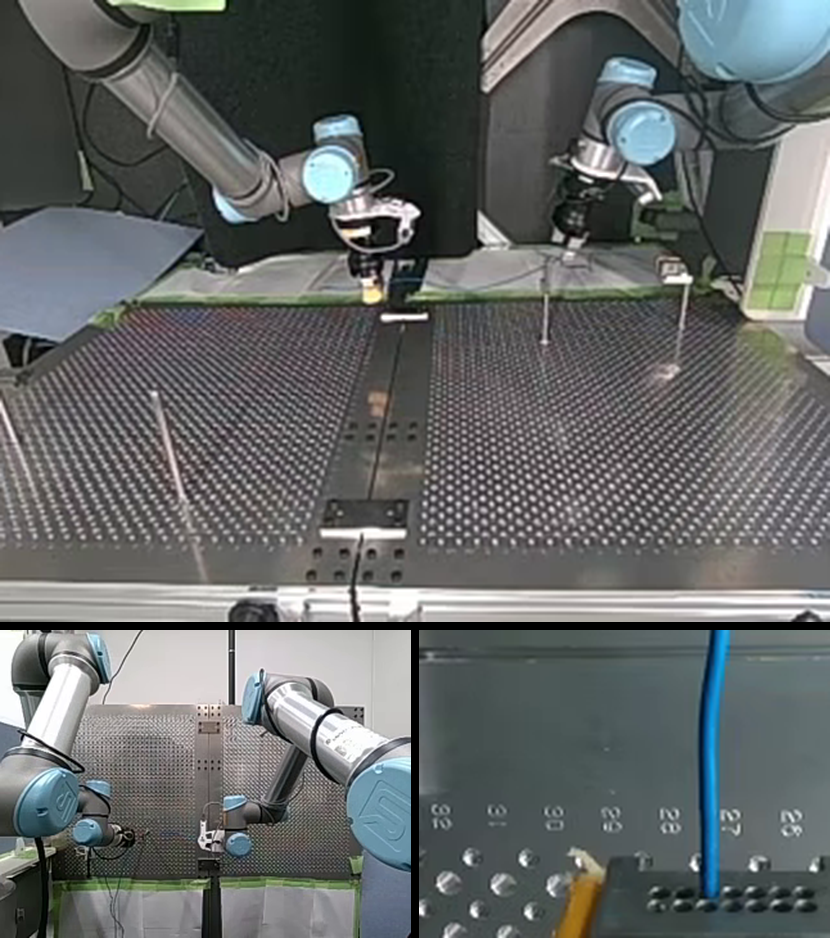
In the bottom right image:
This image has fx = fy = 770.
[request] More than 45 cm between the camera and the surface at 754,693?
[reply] nope
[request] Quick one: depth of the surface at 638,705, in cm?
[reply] 24.6
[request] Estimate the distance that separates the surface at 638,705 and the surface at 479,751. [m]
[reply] 0.057
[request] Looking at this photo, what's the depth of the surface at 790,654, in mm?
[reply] 230
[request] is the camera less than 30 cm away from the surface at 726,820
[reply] yep
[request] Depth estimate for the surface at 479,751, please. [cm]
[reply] 26.5
